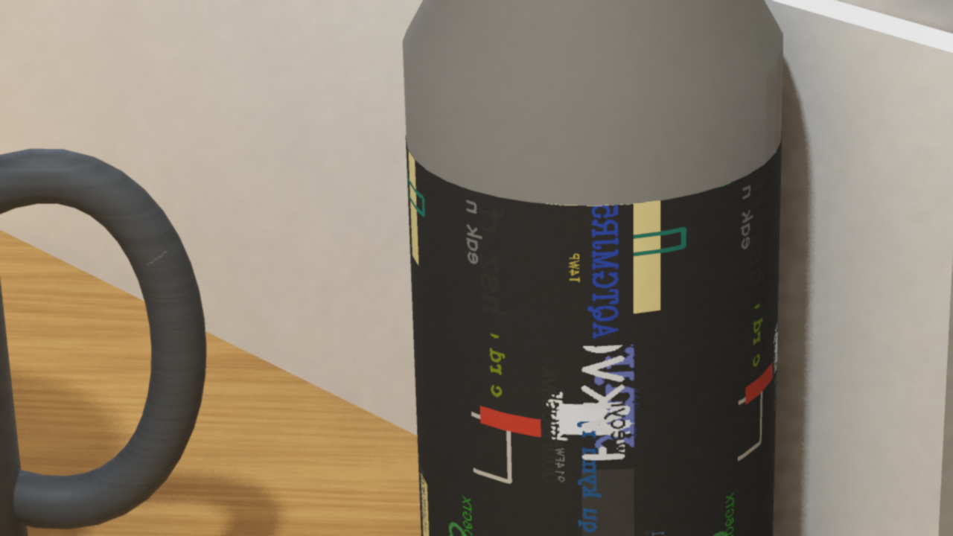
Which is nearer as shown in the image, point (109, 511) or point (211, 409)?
point (109, 511)

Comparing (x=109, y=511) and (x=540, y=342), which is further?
(x=109, y=511)

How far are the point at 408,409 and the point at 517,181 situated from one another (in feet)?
0.51

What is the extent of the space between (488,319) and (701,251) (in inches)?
1.45

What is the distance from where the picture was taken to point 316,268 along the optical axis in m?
0.59

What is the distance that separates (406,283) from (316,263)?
0.100ft

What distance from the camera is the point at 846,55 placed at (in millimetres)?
453

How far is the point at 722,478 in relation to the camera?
1.501 feet

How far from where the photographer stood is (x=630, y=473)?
44.9 cm

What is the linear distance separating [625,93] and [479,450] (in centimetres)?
7.0

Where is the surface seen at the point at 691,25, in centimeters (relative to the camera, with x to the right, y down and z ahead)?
(3.4, -3.8, 42.7)

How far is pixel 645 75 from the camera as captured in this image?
1.389ft

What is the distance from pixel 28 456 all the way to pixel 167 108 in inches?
3.49

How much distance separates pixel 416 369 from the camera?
47.0 cm

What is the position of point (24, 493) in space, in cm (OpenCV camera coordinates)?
(-8.3, 4.1, 49.7)

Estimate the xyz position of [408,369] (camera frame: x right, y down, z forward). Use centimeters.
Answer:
(-1.4, 2.2, 57.3)

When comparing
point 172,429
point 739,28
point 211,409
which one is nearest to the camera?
point 739,28

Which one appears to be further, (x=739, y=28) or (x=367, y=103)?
(x=367, y=103)

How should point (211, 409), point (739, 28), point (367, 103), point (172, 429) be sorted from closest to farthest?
point (739, 28)
point (172, 429)
point (367, 103)
point (211, 409)

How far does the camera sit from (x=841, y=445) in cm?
48.2

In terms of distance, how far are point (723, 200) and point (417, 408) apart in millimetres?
72

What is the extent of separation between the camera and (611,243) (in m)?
0.43

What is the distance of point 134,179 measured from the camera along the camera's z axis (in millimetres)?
631
